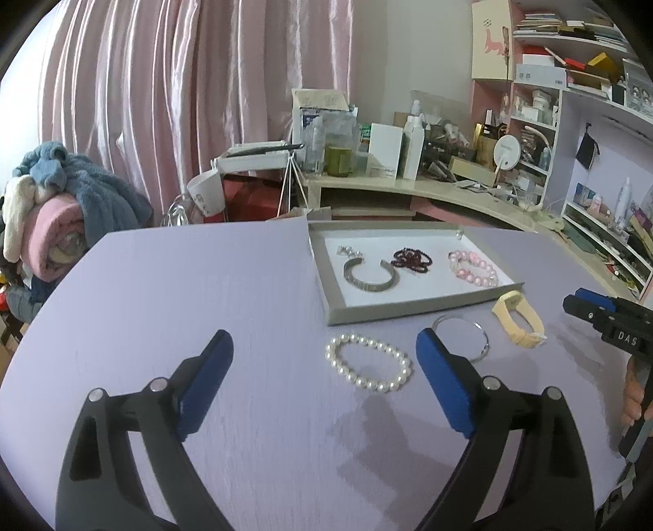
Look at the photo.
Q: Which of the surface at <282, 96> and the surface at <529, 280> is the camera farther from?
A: surface at <282, 96>
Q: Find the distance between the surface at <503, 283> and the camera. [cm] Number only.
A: 32.4
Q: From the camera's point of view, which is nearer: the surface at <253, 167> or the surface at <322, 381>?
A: surface at <322, 381>
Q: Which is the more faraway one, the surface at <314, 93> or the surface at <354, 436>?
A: surface at <314, 93>
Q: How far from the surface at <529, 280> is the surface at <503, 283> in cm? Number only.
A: 8.5
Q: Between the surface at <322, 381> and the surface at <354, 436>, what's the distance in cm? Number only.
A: 5.6
